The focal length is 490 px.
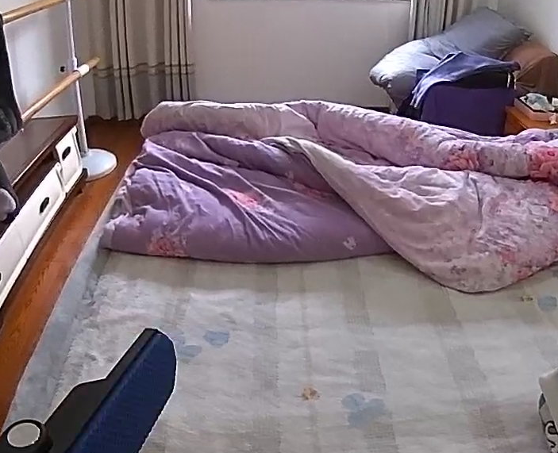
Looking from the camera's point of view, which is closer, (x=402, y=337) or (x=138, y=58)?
(x=402, y=337)

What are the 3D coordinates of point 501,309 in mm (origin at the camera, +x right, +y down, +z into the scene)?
(553, 216, 1129)

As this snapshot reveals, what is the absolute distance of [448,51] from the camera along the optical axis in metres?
2.758

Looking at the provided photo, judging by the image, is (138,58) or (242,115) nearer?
(242,115)

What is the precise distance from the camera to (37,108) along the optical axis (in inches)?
84.07

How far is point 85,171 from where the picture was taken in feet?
9.207

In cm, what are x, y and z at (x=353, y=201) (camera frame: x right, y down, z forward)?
(20.8, -7.1, 135.4)

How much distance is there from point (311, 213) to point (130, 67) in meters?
2.637

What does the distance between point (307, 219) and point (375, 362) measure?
479mm

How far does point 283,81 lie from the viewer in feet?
11.546

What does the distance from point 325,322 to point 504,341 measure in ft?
1.393

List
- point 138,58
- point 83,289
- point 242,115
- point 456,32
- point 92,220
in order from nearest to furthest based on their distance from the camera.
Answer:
1. point 83,289
2. point 242,115
3. point 92,220
4. point 456,32
5. point 138,58

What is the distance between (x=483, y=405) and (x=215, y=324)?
2.018 feet

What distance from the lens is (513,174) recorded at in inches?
53.66

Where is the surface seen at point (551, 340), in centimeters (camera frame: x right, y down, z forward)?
(63.7, 28.5, 101.2)

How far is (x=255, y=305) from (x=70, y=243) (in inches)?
61.37

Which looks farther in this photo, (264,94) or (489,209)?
(264,94)

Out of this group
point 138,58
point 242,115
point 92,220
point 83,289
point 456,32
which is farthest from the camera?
point 138,58

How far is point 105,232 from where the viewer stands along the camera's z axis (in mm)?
1322

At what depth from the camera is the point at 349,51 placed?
3.416 metres

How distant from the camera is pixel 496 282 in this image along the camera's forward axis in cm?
117.8

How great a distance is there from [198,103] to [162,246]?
0.697 metres

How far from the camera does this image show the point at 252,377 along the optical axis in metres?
0.979
